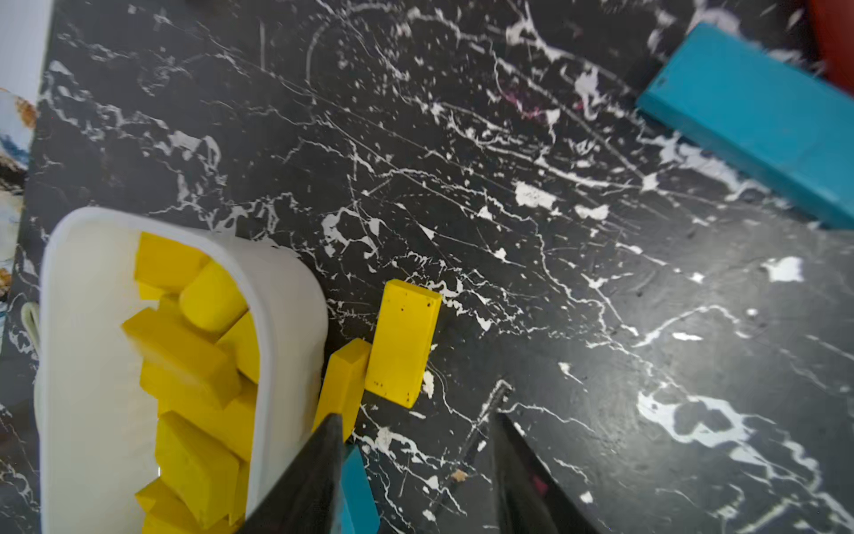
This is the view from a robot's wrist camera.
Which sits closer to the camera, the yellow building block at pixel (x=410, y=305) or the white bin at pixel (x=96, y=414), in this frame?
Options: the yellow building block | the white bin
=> the yellow building block
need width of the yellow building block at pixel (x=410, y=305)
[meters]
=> 0.031 m
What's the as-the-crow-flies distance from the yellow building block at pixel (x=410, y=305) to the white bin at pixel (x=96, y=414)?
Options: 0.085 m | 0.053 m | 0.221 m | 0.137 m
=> 0.221 m
